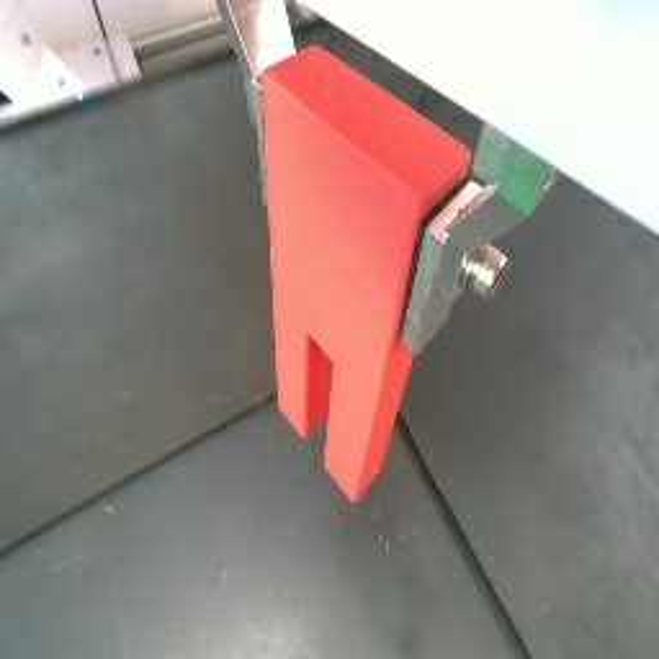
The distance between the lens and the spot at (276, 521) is 32.5 cm.
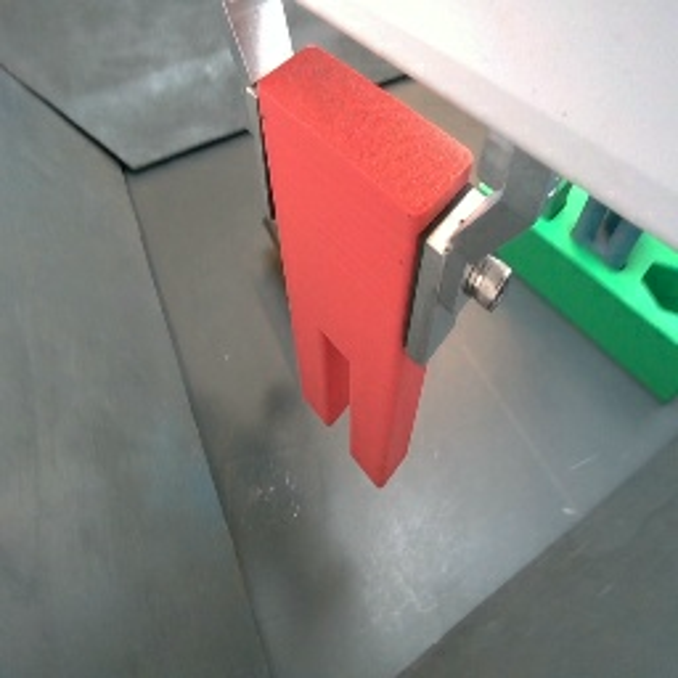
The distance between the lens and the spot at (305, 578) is 30.5 cm.
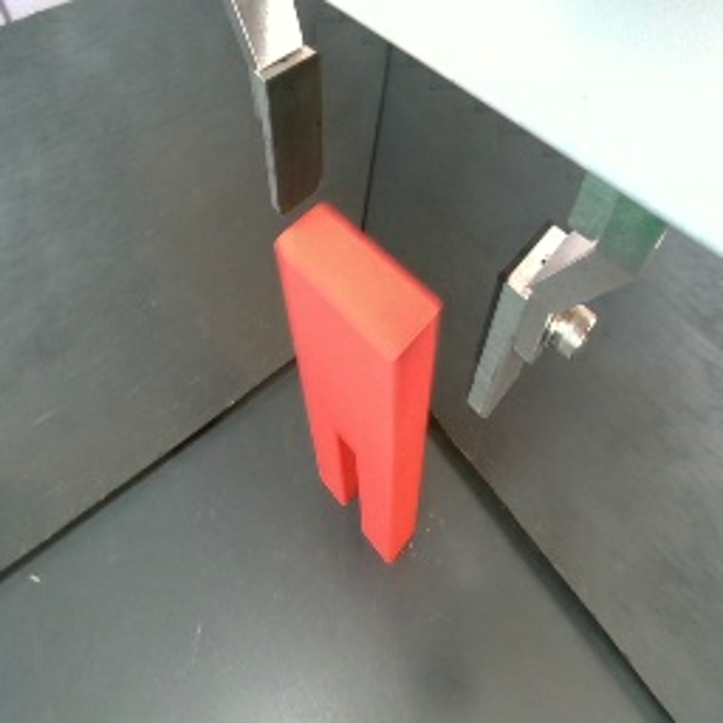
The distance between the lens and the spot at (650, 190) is 6.6 cm.
